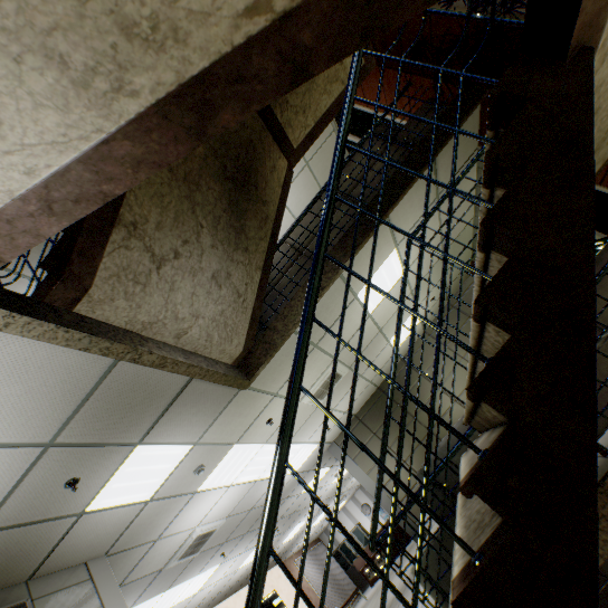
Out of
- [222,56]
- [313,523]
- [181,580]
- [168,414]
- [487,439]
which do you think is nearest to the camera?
[222,56]

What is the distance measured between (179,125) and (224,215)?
2.89 meters

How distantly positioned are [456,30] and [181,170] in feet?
12.0

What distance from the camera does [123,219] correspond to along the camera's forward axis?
2.94m

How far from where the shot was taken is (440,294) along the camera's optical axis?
1.56m

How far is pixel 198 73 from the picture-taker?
1176 millimetres

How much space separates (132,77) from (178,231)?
2471 millimetres

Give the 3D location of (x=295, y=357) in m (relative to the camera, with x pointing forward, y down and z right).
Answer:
(1.70, 0.25, -0.04)

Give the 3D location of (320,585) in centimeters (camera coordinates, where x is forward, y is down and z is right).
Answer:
(1619, 1289, 73)

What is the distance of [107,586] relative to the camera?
4.36 m

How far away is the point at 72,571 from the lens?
4.23 meters

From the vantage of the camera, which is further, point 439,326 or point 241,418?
point 241,418

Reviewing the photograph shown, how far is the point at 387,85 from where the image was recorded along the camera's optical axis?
5.95 meters

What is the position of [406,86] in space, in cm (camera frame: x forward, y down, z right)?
(556, -329, 154)

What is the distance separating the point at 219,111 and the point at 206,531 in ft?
24.9

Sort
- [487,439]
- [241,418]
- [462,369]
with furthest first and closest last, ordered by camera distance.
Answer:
1. [462,369]
2. [241,418]
3. [487,439]

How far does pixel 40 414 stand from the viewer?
275 centimetres

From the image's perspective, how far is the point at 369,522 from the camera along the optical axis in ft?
63.9

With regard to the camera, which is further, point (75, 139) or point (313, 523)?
point (313, 523)

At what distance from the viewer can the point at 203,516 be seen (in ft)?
20.9

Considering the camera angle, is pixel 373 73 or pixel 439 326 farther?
pixel 373 73

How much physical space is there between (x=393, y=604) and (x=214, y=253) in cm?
836

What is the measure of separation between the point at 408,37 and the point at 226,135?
291 centimetres
